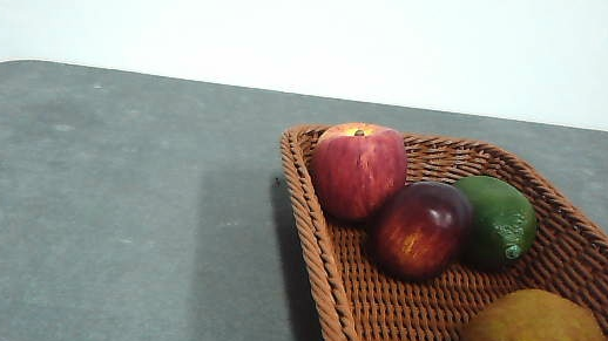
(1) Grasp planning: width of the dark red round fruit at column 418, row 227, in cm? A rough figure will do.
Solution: ~7 cm.
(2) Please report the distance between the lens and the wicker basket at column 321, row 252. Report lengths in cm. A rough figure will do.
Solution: ~28 cm.
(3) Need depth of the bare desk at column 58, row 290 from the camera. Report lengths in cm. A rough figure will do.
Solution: ~32 cm.
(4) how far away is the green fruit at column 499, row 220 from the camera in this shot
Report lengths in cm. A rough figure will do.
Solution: ~35 cm.
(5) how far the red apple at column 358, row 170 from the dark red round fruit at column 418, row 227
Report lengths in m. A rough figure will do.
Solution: ~0.06 m.
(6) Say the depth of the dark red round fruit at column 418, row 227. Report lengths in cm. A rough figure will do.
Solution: ~33 cm.
